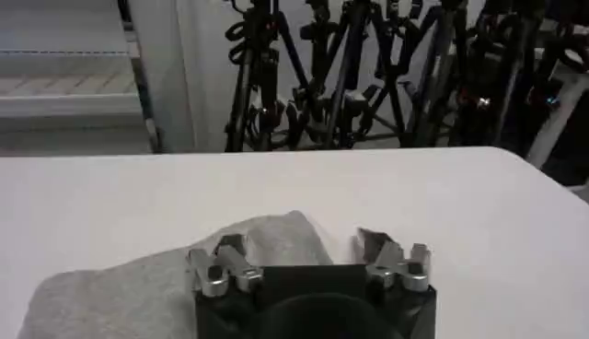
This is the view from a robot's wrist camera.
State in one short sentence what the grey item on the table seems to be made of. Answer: It seems to be made of soft fabric.
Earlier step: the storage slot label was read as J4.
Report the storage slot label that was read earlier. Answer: Slot J4
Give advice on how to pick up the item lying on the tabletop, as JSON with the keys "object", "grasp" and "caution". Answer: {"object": "grey cloth", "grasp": "pinch a raised fold between the fingers and lift slowly", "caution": "avoid pressing hard into the tabletop"}
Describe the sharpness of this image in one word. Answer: Soft
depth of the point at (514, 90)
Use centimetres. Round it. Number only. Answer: 92
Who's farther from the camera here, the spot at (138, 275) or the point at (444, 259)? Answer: point at (444, 259)
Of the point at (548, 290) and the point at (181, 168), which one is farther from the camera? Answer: point at (181, 168)
